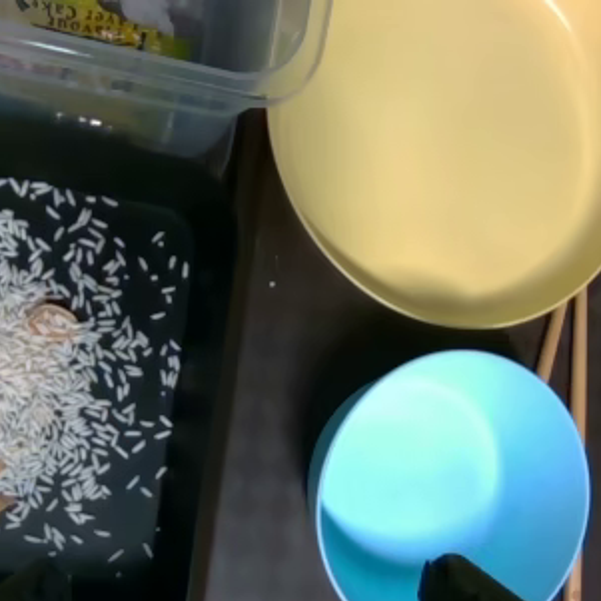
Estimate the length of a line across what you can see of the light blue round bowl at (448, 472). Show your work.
Actual span ≈ 11.6 cm
Edges: (318, 541), (581, 447)
Apparent span = sqrt((581 - 318)^2 + (541 - 447)^2) = 279 px
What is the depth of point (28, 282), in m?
0.258
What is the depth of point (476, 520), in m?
0.305
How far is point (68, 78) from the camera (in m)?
0.190
